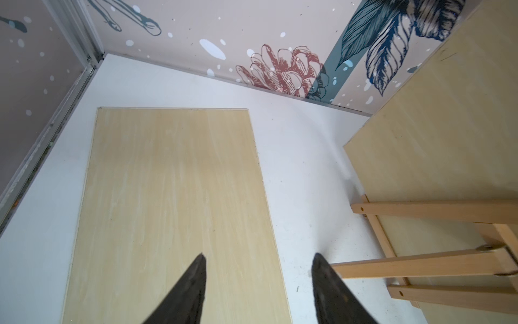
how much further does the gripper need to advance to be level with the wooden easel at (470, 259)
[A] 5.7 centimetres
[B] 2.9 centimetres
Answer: A
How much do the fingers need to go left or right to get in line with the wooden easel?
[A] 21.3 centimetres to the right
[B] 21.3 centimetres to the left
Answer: A
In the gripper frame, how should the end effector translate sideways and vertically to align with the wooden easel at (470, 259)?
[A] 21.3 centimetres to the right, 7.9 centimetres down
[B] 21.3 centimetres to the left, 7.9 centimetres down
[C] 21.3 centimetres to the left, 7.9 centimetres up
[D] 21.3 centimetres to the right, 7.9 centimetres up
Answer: A
